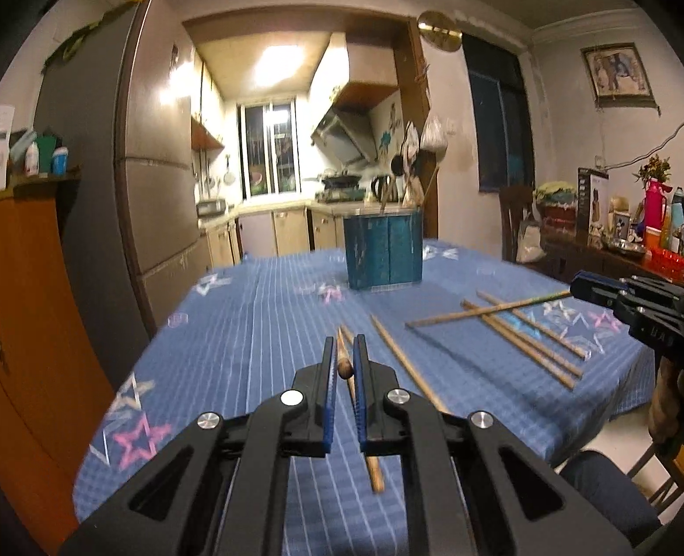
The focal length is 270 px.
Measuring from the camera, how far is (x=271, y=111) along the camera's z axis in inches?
119.71

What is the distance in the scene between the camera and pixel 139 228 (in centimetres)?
61.3

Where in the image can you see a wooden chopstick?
[345,368]

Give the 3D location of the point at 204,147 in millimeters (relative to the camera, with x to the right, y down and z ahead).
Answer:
(-1643, -1557, 2630)

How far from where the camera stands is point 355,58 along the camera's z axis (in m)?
1.367

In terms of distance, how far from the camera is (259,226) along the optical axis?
9.608 feet

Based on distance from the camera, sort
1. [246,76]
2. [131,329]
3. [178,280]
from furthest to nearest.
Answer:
[246,76]
[178,280]
[131,329]

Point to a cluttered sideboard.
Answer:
(629, 237)

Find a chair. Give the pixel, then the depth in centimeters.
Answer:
(515, 219), 163.6 centimeters

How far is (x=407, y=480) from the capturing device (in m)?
0.054

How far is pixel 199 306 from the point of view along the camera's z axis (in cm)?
47.8

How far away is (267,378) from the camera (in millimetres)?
271

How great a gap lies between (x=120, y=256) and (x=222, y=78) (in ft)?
8.541

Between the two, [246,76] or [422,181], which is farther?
[246,76]

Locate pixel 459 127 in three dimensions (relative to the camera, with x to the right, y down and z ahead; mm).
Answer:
(737, -957, 1393)

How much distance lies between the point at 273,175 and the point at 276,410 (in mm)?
3684

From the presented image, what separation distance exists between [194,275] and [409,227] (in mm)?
919

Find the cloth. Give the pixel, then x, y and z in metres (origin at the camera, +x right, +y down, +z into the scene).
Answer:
(497, 367), at (0.168, 0.096, 0.243)

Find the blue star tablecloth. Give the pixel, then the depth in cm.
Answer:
(239, 333), 37.3 cm

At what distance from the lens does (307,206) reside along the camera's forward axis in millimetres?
2793

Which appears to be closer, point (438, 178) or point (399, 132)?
point (438, 178)

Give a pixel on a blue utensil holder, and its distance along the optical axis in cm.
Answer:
(384, 250), 47.3 cm

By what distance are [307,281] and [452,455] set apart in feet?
1.723
